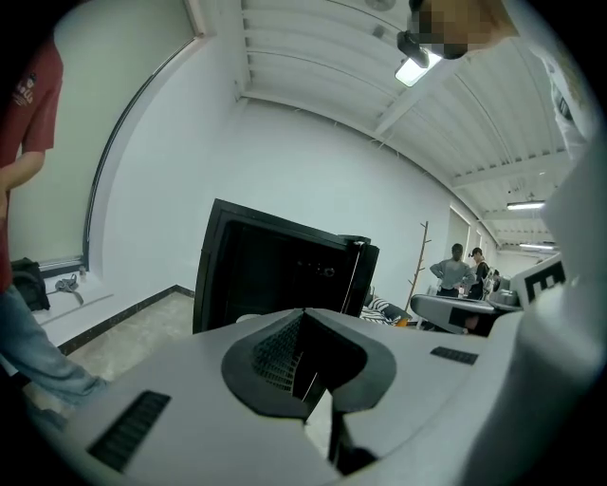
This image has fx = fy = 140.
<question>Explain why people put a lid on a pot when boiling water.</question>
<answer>A lid traps heat, so the water boils sooner and uses less energy.</answer>
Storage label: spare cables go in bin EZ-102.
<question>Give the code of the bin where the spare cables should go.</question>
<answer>The spare cables should go in bin EZ-102.</answer>
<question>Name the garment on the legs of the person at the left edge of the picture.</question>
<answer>Blue jeans</answer>
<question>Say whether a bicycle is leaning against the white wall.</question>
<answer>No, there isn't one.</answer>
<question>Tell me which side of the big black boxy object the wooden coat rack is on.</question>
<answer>The wooden coat rack is to the right of the big black boxy object.</answer>
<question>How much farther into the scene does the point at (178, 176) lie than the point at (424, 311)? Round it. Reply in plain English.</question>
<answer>The point at (178, 176) is more remote from the camera than the point at (424, 311) by 3 ft.</answer>
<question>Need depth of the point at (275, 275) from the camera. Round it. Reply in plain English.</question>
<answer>The z-distance from the camera to the point at (275, 275) is 2 ft.</answer>
